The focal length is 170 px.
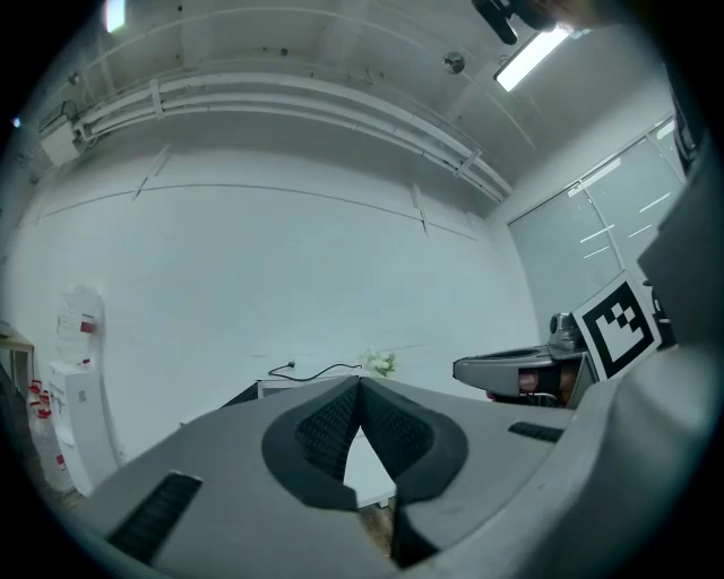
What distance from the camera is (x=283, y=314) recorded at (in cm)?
90.5

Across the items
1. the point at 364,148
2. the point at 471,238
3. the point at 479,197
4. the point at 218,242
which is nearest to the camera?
the point at 218,242

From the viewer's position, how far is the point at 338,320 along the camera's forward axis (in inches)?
39.79

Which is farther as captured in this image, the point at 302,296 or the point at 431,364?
the point at 431,364

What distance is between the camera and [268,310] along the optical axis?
2.896 feet

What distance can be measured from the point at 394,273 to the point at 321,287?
555mm

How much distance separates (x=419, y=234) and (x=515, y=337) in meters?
1.832

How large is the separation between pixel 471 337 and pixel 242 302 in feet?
5.875

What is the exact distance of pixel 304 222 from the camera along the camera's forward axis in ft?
3.713

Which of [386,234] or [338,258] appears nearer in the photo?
[338,258]

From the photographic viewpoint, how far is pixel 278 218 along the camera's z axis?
106.9cm

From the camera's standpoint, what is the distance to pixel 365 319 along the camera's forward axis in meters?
1.076

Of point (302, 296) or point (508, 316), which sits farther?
point (508, 316)

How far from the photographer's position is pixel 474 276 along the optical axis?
1658 mm

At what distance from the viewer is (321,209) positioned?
1214mm

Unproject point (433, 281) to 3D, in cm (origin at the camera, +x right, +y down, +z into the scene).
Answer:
(61.1, -7.7, 139.8)

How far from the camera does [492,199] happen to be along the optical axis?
1907mm

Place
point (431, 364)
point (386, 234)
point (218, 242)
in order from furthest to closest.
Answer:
1. point (386, 234)
2. point (431, 364)
3. point (218, 242)

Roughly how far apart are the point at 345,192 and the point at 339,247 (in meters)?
0.569

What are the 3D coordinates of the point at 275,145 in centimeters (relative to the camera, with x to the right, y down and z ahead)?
(-85.2, -142.2, 126.6)

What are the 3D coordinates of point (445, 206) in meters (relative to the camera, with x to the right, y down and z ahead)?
(1.027, -1.041, 1.877)

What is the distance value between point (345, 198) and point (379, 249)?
1.759 feet

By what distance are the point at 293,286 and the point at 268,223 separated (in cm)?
49.4
